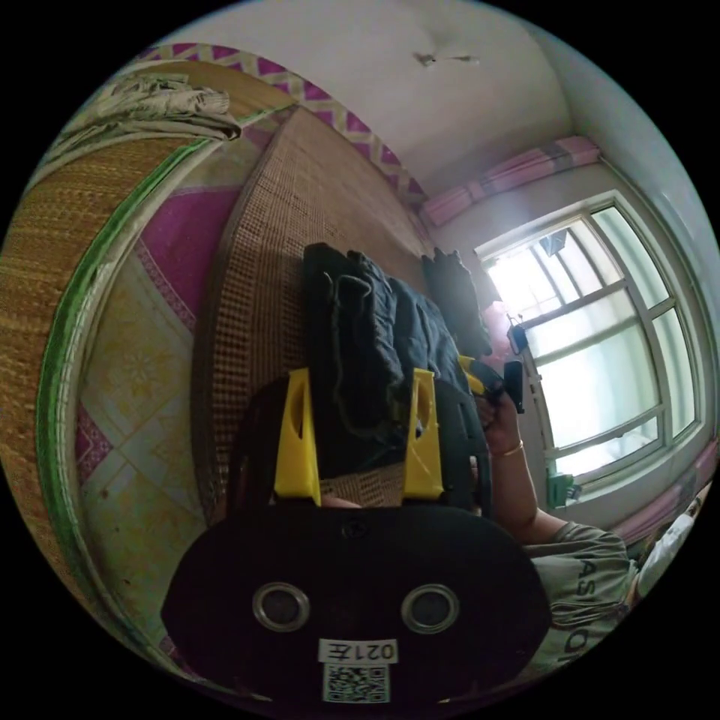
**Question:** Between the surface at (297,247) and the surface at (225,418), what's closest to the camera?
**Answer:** the surface at (225,418)

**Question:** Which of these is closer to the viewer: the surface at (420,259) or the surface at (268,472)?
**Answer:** the surface at (268,472)

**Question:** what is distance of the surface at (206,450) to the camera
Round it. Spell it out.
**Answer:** ten centimetres

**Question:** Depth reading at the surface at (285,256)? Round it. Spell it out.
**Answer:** twenty-one centimetres

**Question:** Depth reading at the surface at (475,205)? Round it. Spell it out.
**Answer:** one hundred thirty centimetres

